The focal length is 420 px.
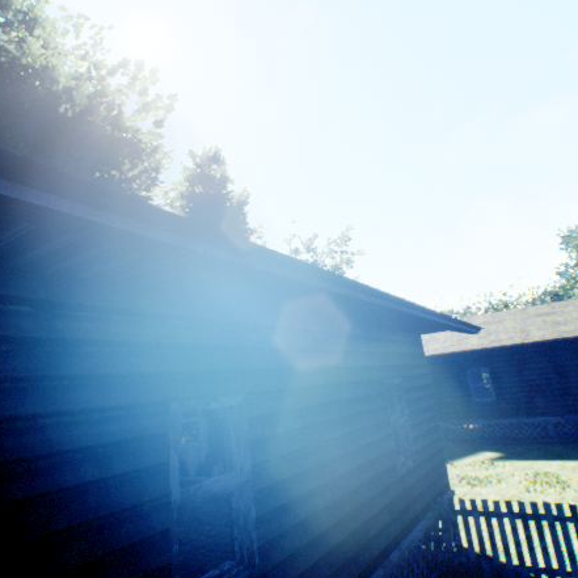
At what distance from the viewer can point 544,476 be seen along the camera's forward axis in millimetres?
13996

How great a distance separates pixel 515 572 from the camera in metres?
7.91

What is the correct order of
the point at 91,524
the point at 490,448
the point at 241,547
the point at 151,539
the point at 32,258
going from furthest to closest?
the point at 490,448, the point at 241,547, the point at 151,539, the point at 91,524, the point at 32,258

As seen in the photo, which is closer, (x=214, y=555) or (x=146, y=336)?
(x=146, y=336)

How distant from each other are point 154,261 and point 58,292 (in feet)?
2.35

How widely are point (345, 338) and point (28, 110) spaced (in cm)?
1326

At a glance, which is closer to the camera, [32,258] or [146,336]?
[32,258]

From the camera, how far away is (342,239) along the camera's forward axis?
175ft

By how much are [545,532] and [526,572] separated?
8.92 ft

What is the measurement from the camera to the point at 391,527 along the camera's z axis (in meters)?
6.65

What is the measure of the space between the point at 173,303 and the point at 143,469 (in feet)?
4.47

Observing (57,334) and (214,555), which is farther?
(214,555)

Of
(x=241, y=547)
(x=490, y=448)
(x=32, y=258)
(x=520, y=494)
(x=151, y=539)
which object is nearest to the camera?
(x=32, y=258)

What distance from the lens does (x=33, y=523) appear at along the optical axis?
2.49 meters

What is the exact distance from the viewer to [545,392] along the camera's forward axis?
20207 mm

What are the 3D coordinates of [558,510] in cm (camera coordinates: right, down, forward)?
(445, 365, 727)

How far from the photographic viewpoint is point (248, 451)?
13.8ft

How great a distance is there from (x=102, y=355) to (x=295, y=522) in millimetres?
2923

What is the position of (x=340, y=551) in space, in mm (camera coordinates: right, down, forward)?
(610, 3170, 5276)

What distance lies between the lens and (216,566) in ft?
22.3

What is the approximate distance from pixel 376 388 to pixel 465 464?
12.0 meters

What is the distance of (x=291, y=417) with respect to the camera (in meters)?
4.99

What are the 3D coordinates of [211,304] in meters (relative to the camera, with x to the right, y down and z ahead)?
(-0.78, 0.15, 4.21)
